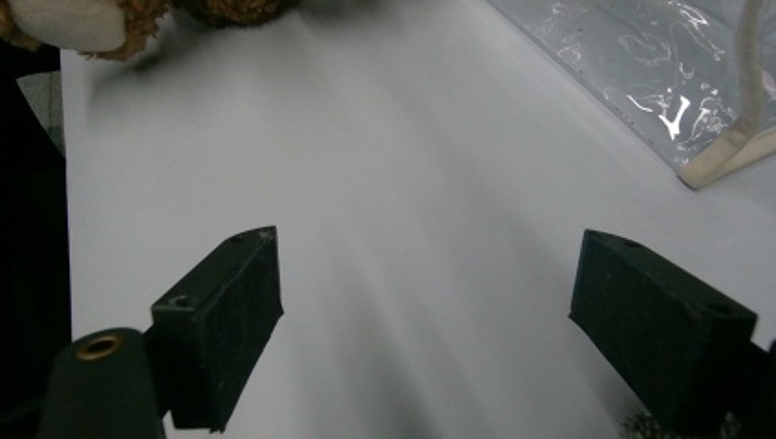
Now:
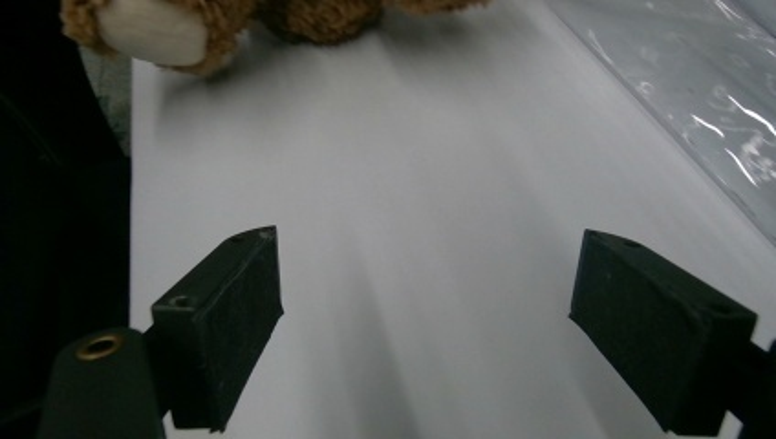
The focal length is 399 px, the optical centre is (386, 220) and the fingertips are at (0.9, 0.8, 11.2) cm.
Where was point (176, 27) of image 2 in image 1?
[90, 8]
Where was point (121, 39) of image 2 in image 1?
[36, 24]
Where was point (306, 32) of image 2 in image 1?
[227, 13]
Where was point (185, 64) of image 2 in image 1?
[108, 50]
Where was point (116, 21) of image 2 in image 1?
[28, 6]
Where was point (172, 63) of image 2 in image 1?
[94, 48]
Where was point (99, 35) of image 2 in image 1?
[14, 22]
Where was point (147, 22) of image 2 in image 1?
[60, 5]
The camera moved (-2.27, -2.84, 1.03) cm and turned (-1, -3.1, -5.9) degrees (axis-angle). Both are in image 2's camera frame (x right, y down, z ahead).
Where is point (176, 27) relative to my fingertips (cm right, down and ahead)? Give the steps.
Same point in image 1: (90, 8)
Lens distortion: small
Without the rotation = (90, 8) rotated by (1, 3.1, 5.9) degrees = (142, -21)
Disparity in y = -21 - 27 = -48 px
Pixels from centre = -21 - 220 = -241 px
Depth = (focal length * move down - pixels from centre * move ahead) / disparity = (399 * (-2.84) - (-241) * 1.03) / (-48) = (-1133.16 - (-248.23)) / (-48) = -884.93 / (-48) = 18.4 cm
Right of the camera: about -9.8 cm
Down from the camera: about -9.0 cm
From the fingertips = (right, down, depth) - fingertips = (-9.8, -9.0, 18.4) - (0.9, 0.8, 11.2) = (-10.7, -9.8, 7.2) cm
If I closed now, would that point be between the fingertips? no
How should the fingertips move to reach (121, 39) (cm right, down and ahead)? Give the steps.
Same point in image 1: (36, 24)
Lens distortion: small
Without the rotation = (36, 24) rotated by (1, 3.1, 5.9) degrees = (91, -9)
Disparity in y = -9 - 39 = -48 px
Pixels from centre = -9 - 220 = -229 px
Depth = (focal length * move down - pixels from centre * move ahead) / disparity = (399 * (-2.84) - (-229) * 1.03) / (-48) = (-1133.16 - (-235.87)) / (-48) = -897.29 / (-48) = 18.7 cm
Right of the camera: about -12.6 cm
Down from the camera: about -8.6 cm
From the fingertips = (right, down, depth) - fingertips = (-12.6, -8.6, 18.7) - (0.9, 0.8, 11.2) = (-13.5, -9.4, 7.5) cm
If I closed now, would that point be between the fingertips? no
